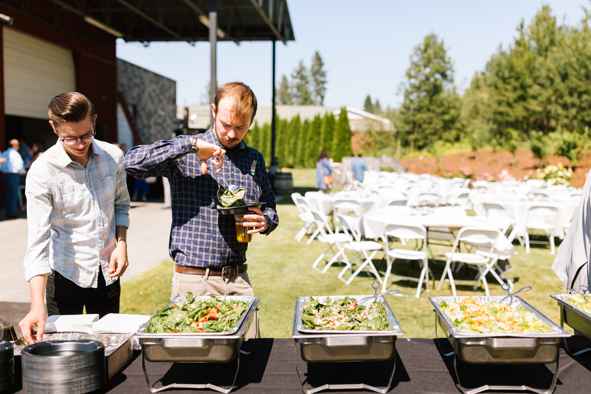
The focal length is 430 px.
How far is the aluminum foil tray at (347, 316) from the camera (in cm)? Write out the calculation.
Opposite edges: (291, 333), (403, 331)
Physical span ~ 37.2 cm
Span in the image = sqrt((403 - 291)**2 + (333 - 331)**2) = 112 px
Distance = focal length * physical span / span in the image = 430 * 37.2 / 112 = 142.8 cm
